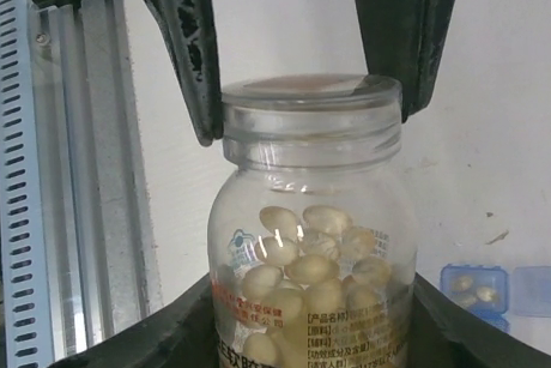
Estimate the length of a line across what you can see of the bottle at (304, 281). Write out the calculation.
True size: about 4.6 cm
Endpoints: (212, 281), (412, 281)
Size in pixels = 412 - 212 = 200 px
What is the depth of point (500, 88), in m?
0.318
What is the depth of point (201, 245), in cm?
33.0
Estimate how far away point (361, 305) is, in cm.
9.8
